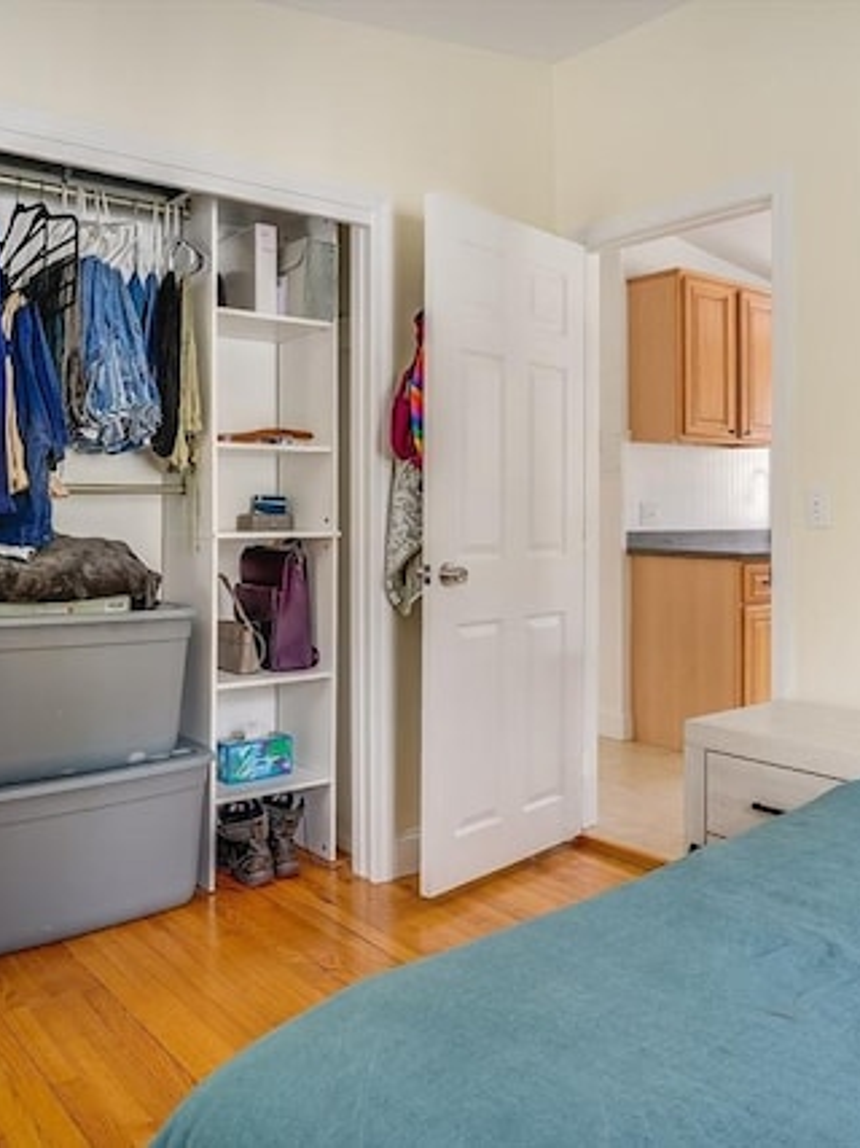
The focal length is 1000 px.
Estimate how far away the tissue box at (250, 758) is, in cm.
320.8
